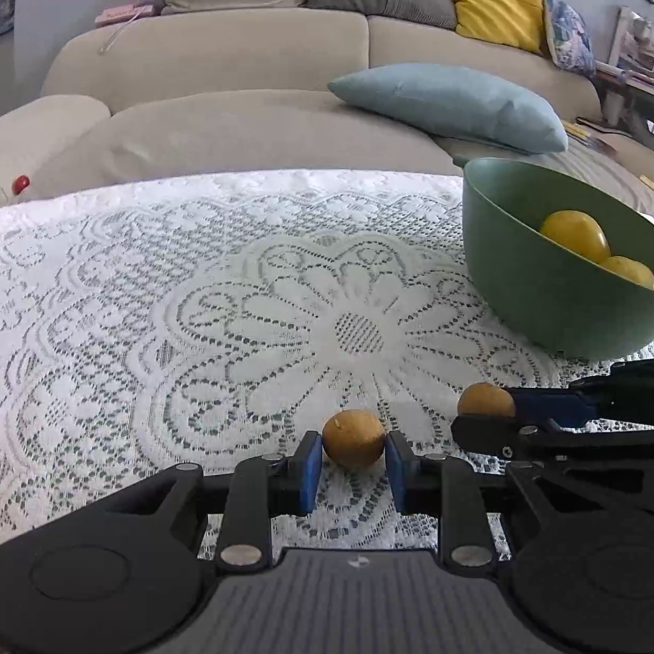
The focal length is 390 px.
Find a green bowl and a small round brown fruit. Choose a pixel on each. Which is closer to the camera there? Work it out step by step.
Green bowl: at (576, 308), depth ≈ 19.1 cm
Small round brown fruit: at (354, 434), depth ≈ 14.8 cm
Depths: 14.8 < 19.1
Closer to the camera: small round brown fruit
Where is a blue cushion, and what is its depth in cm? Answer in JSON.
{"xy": [453, 101], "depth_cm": 58.4}
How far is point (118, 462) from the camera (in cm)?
15.3
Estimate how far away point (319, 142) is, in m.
0.506
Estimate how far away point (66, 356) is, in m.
0.190
